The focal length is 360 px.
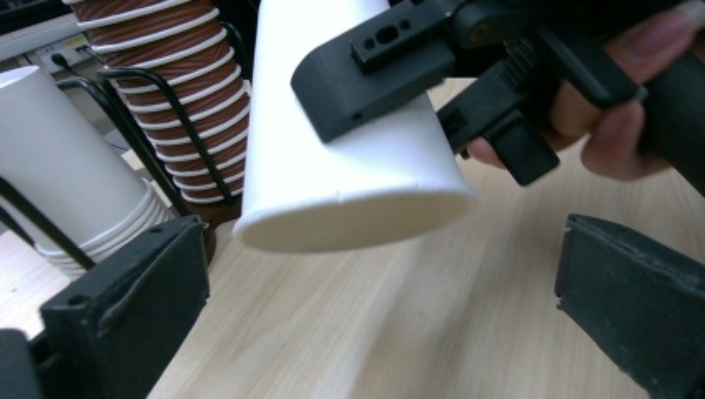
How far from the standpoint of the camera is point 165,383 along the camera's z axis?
0.649 feet

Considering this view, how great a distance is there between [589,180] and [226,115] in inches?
10.27

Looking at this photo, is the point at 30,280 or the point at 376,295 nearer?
the point at 376,295

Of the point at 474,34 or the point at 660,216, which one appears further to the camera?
the point at 660,216

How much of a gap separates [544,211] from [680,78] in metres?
0.128

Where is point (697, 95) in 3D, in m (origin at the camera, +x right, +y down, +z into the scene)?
(0.110, -0.033, 0.114)

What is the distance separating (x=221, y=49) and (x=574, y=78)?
232mm

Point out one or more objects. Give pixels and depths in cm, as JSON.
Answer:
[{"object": "white cup", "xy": [358, 158], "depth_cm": 9.3}]

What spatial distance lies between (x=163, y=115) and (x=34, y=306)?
178 millimetres

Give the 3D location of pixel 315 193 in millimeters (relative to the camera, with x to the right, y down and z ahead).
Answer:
(-9, -2, 91)

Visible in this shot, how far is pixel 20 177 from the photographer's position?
7.28 inches

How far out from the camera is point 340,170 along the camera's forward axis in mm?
92

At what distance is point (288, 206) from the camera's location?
9.3cm

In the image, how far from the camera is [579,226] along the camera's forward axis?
79mm

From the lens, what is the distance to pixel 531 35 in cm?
10.2

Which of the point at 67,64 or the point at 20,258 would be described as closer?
the point at 20,258

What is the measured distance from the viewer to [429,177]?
0.307ft

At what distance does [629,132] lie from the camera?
123mm
